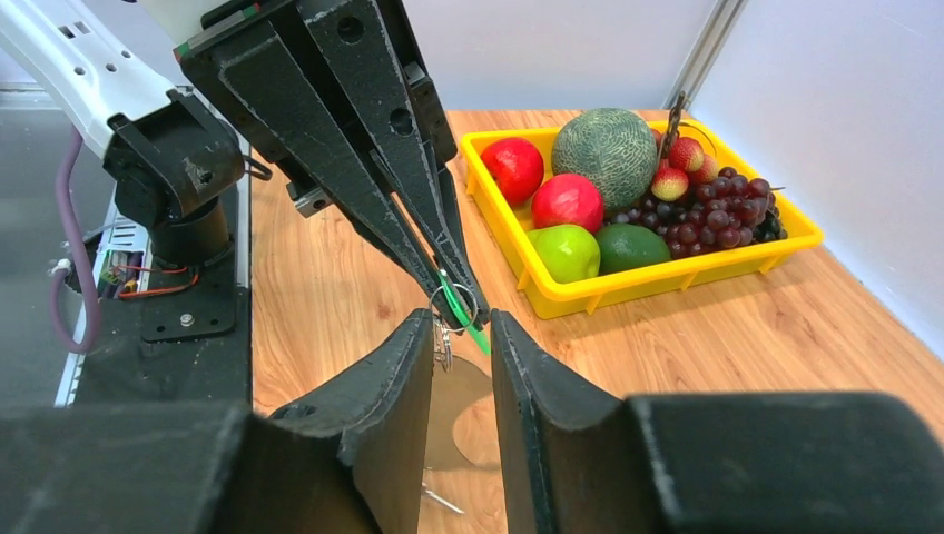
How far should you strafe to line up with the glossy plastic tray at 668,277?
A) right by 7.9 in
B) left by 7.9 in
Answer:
A
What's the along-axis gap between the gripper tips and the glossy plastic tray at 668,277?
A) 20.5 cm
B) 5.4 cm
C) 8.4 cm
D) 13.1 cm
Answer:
A
